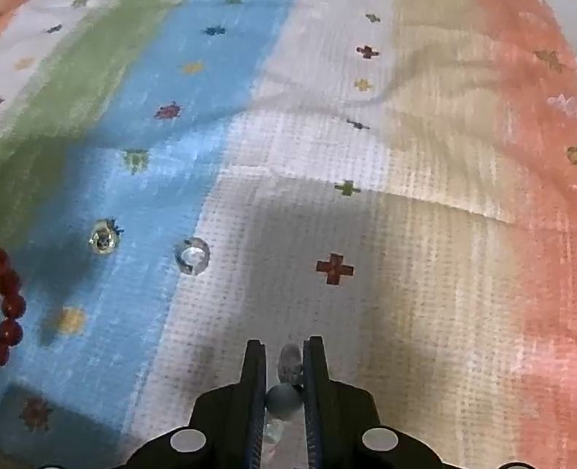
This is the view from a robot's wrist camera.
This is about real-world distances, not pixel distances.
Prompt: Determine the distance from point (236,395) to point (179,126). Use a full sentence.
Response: The distance separating point (236,395) and point (179,126) is roughly 0.257 metres.

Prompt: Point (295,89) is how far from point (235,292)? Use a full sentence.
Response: As the crow flies, point (235,292) to point (295,89) is 0.174 metres.

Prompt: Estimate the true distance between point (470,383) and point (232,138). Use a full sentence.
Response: The distance from point (470,383) to point (232,138) is 0.215 metres.

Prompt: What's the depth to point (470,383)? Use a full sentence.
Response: Point (470,383) lies at roughly 0.211 metres from the camera.

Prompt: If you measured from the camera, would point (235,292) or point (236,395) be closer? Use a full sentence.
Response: Between point (236,395) and point (235,292), the nearer to the camera turns out to be point (236,395).

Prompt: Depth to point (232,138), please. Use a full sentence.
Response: Relative to the camera, point (232,138) sits at a depth of 0.301 metres.

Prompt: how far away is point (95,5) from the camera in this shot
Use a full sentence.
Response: In camera coordinates, point (95,5) has a depth of 0.426 metres.

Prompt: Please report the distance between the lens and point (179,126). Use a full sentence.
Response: Seen from the camera, point (179,126) lies at a depth of 0.312 metres.

